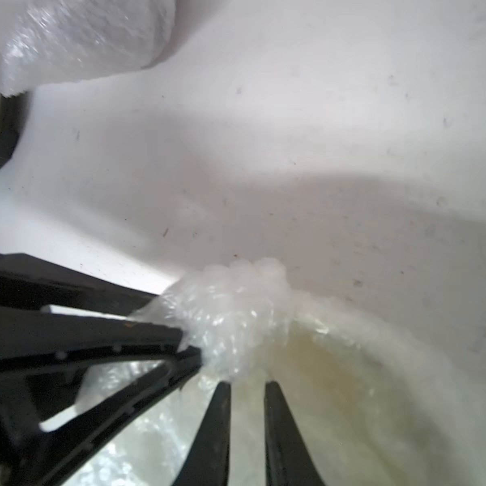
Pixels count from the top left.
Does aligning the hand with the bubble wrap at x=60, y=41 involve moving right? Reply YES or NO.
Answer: NO
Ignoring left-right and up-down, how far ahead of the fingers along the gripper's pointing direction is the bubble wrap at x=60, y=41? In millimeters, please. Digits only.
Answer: 139
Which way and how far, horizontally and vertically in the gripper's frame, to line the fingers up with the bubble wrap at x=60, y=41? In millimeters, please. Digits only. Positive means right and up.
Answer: (-117, 116)
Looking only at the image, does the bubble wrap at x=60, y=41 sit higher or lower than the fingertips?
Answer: higher
